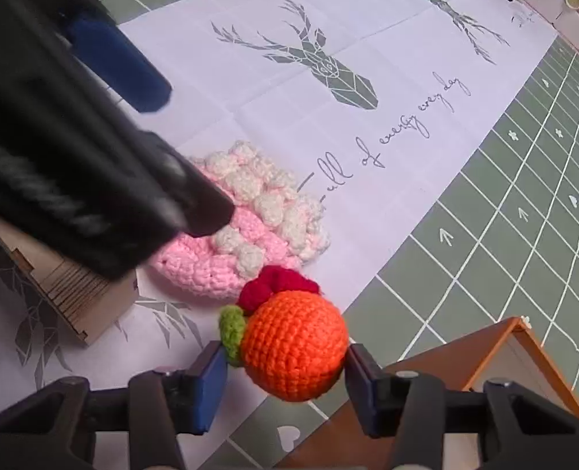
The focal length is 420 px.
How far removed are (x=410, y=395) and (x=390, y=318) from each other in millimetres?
192

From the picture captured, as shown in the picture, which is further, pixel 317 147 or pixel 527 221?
pixel 527 221

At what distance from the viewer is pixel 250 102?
322 mm

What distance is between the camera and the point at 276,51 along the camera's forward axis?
35.8 cm

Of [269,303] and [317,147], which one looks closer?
[269,303]

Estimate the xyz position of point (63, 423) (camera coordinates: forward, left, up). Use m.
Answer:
(0.066, 0.042, -0.035)

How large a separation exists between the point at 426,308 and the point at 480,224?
10.3cm

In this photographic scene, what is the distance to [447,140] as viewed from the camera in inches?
14.55

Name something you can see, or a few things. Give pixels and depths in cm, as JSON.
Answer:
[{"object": "orange box", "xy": [461, 364], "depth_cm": 15.6}, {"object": "wooden radio", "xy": [65, 284], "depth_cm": 15.5}, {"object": "orange crochet ball", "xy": [294, 346], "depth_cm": 13.2}, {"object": "tabletop", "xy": [552, 187], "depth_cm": 39.7}]

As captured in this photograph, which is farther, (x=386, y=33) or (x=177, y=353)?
(x=386, y=33)

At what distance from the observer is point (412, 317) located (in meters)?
0.28

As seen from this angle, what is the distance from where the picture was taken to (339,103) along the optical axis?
0.35 meters

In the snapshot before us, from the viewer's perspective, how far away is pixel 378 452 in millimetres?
129

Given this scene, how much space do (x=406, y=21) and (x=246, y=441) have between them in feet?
1.52

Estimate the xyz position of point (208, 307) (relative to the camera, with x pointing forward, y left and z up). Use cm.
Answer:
(24.3, 4.6, -4.2)

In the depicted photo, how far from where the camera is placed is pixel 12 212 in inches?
2.41

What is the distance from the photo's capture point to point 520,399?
77 millimetres

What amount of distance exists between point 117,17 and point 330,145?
0.735ft
